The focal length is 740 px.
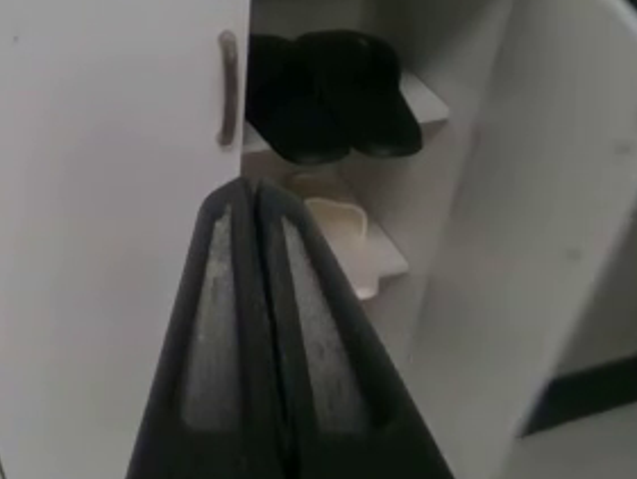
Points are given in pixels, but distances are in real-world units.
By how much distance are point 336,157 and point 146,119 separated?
181 mm

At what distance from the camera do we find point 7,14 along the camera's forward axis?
0.38 metres

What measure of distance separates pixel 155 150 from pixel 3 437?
0.30 meters

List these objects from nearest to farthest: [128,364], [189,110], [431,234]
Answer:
[189,110] < [128,364] < [431,234]

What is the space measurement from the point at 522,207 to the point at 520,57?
11.5 centimetres

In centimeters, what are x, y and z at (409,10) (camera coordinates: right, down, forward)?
(7.9, -21.1, 70.7)

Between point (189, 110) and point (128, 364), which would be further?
point (128, 364)

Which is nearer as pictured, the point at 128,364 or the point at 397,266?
the point at 128,364

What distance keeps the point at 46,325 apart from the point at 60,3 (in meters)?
0.25

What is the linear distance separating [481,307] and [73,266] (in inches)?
14.33

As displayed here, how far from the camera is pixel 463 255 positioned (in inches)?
27.40

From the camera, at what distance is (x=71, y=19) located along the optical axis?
39.5 centimetres

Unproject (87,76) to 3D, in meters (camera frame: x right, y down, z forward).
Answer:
(-0.136, -0.096, 0.420)

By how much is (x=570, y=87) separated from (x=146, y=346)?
367 millimetres

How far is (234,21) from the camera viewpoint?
44.6 cm

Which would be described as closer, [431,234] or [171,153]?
[171,153]

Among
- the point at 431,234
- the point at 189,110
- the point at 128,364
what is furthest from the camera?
the point at 431,234

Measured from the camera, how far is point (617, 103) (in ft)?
1.65

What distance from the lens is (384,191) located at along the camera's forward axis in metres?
0.81

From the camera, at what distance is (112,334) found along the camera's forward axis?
1.874 feet

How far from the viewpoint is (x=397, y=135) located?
2.035 feet

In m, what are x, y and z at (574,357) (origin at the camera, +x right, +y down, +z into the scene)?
(0.289, 0.137, 0.926)

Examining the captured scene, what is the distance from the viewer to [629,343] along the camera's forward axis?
96.2 cm
